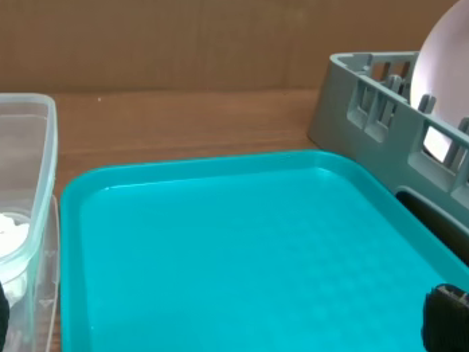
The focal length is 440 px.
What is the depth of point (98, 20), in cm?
55.7
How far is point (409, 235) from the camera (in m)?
0.38
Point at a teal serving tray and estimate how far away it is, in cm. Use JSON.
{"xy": [253, 268], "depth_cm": 33.4}
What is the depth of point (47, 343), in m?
0.25
